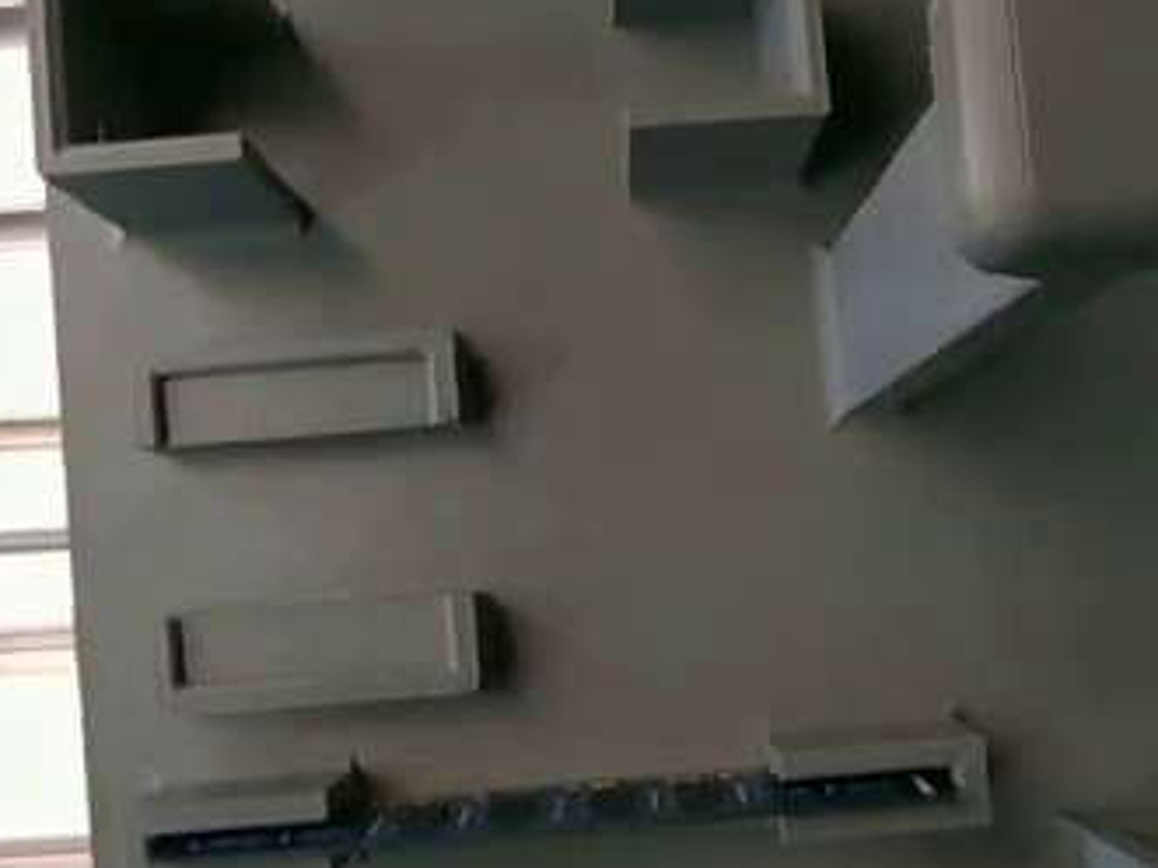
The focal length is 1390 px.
Tell me how wide the grey slot block @ (327, 386) is. [centimeters]

1.7 cm

camera to the grey slot block @ (327, 386) distance pls
[centimeters]

24.6 cm

Actual length of the grey slot block @ (327, 386), please. [centimeters]

5.6 cm

What's the depth to the grey fixture plate @ (708, 572)? [centimeters]

25.5 cm

